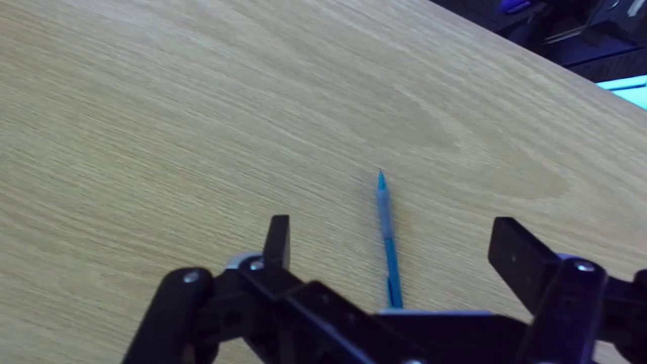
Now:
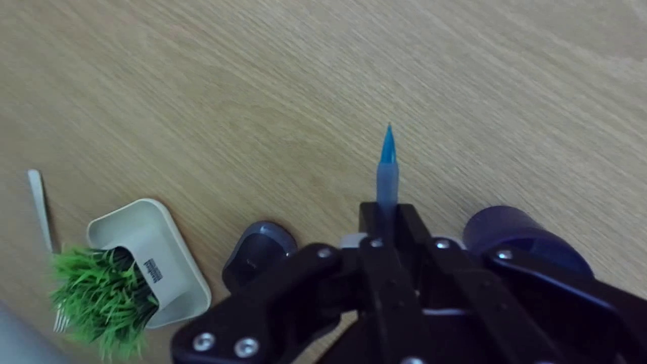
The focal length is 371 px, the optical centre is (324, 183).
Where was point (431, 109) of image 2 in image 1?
[415, 272]
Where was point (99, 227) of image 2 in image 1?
out of view
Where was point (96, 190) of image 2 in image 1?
out of view
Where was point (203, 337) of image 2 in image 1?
on the gripper
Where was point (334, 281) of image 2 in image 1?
on the gripper
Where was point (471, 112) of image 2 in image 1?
[448, 266]
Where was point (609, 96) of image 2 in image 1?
[546, 227]
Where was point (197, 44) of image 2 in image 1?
hidden
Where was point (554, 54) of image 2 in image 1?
[497, 206]
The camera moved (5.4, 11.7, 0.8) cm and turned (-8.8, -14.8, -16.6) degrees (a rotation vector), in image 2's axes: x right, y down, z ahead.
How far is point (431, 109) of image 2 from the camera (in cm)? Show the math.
In image 1: (415, 272)
Lens distortion: small
With the camera's turn undone = (415, 272) rotated by (8.8, 14.8, 16.6) degrees = (496, 257)
Disparity in y = 257 - 109 = 148 px
Pixels from centre = 257 - 183 = 74 px
Depth = (focal length * move down - pixels from centre * move ahead) / disparity = (371 * 11.7 - 74 * 0.8) / 148 = (4340.7 - 59.2) / 148 = 4281.5 / 148 = 28.9 cm
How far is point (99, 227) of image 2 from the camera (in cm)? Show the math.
In image 1: out of view, so can't triangulate
Depth ≈ 41.8 cm
